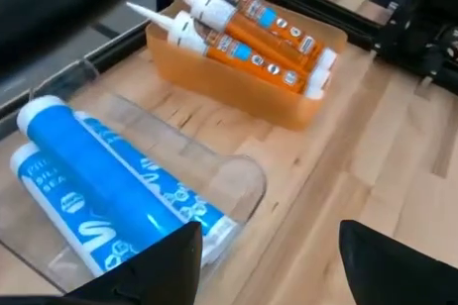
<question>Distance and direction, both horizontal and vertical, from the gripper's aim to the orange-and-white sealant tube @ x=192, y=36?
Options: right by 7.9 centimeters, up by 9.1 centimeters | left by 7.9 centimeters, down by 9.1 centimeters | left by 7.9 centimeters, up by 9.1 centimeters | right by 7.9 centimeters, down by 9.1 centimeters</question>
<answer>left by 7.9 centimeters, up by 9.1 centimeters</answer>
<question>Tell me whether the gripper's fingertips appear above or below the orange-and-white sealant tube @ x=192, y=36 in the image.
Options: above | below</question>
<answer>below</answer>
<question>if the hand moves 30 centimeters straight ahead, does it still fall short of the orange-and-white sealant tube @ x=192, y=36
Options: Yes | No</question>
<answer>Yes</answer>
